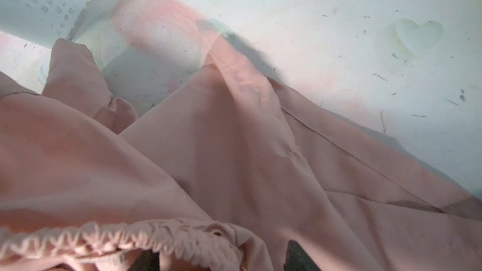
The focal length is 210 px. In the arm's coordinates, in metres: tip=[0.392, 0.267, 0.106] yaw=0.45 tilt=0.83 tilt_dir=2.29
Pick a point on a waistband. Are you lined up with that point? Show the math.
Waistband: at (140, 238)
Where the gripper would land if it went straight down: (245, 230)
Gap right in the image ≈ -0.027 m
Gap up in the image ≈ 0.006 m (as if seen from straight overhead; perspective puts the point's pixel below the landing spot)
Image right, in the arm's axes = (cos(yaw), sin(yaw)) = (cos(0.45), sin(0.45)) = (0.900, 0.435)
Image up, in the arm's axes = (-sin(yaw), cos(yaw)) = (-0.435, 0.900)
Move = gap right * image right + gap up * image up = -0.027 * (0.900, 0.435) + 0.006 * (-0.435, 0.900) = (-0.027, -0.006) m
New position = tip + move = (0.392, 0.267) + (-0.027, -0.006) = (0.365, 0.261) m
Length of the move = sqrt((-0.027)^2 + (-0.006)^2) = 0.028 m
Lined up (within 0.02 m)? 0.028 >= 0.02, so no
